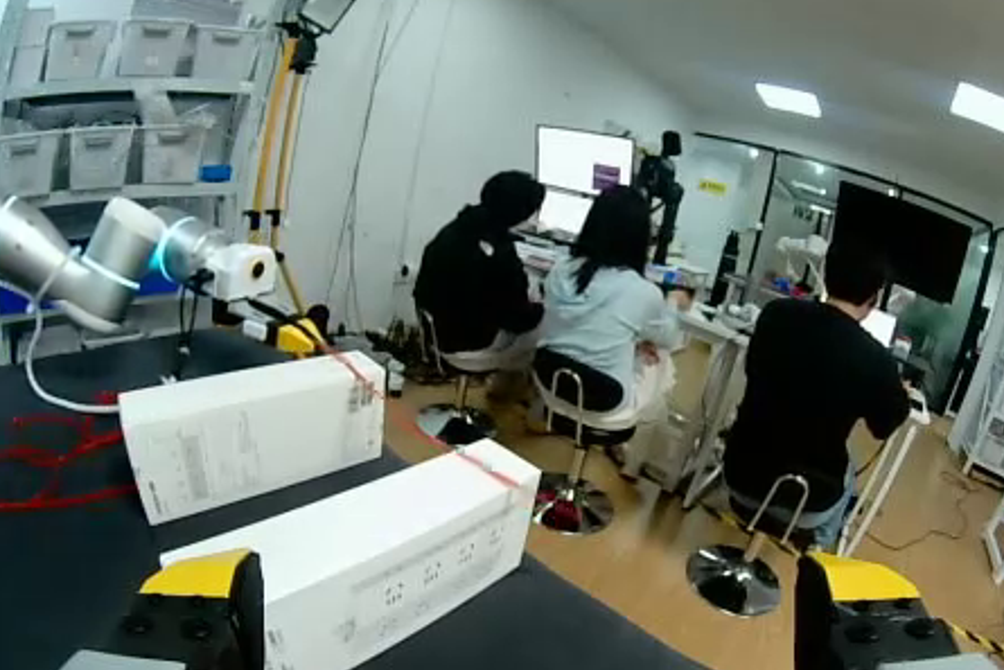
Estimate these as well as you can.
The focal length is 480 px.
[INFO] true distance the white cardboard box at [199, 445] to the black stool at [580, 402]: 45in
